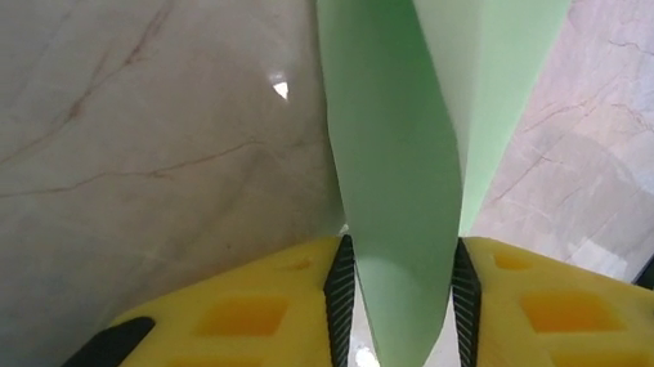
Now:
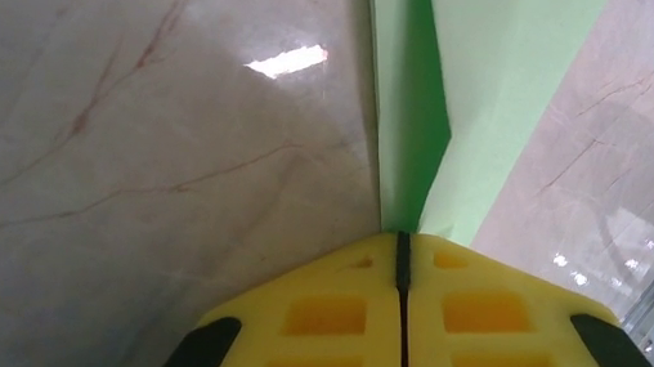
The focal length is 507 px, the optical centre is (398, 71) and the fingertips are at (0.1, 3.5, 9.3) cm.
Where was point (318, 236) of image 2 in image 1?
[279, 229]
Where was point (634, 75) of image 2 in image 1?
[576, 97]
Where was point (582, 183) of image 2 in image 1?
[532, 198]
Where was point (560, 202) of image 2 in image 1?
[512, 216]
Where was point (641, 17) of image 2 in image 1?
[579, 43]
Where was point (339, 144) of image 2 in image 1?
[297, 144]
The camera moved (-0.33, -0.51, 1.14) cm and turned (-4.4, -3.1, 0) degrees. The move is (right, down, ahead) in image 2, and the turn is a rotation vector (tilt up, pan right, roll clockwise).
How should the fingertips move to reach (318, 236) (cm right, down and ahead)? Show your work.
In image 1: (279, 229)
Lens distortion: small
Without the rotation = (279, 229) rotated by (4.4, 3.1, 0) degrees = (310, 186)
Disparity in y = 186 − 236 = -50 px
Pixels from centre = 186 − 71 = 115 px
Depth = (focal length × move down − pixels from centre × move ahead) / disparity = (507 × (-0.51) − 115 × 1.14) / (-50) = (-258.57 − 131.1) / (-50) = -389.67 / (-50) = 7.8 cm
Right of the camera = (x − centre x) × depth / focal length = (318 − 398) × 7.8 / 507 = -1.2 cm
Down from the camera = (y − centre y) × depth / focal length = (236 − 71) × 7.8 / 507 = 2.5 cm
Offset = (right, down, depth) − fingertips = (-1.2, 2.5, 7.8) − (0.1, 3.5, 9.3) = (-1.3, -1.0, -1.5) cm
Between the fingers? maybe
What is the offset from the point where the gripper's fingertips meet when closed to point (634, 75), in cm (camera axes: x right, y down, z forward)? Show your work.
In image 1: (576, 97)
Lens distortion: small
Without the rotation = (576, 97) rotated by (4.4, 3.1, 0) degrees = (607, 58)
Disparity in x = 607 − 634 = -27 px
Pixels from centre = 607 − 398 = 209 px
Depth = (focal length × move right − pixels from centre × move ahead) / disparity = (507 × (-0.33) − 209 × 1.14) / (-27) = (-167.31 − 238.26) / (-27) = -405.57 / (-27) = 15.0 cm
Right of the camera = (x − centre x) × depth / focal length = (634 − 398) × 15.0 / 507 = 7.0 cm
Down from the camera = (y − centre y) × depth / focal length = (75 − 71) × 15.0 / 507 = 0.1 cm
Offset = (right, down, depth) − fingertips = (7.0, 0.1, 15.0) − (0.1, 3.5, 9.3) = (6.9, -3.4, 5.7) cm
Between the fingers? no
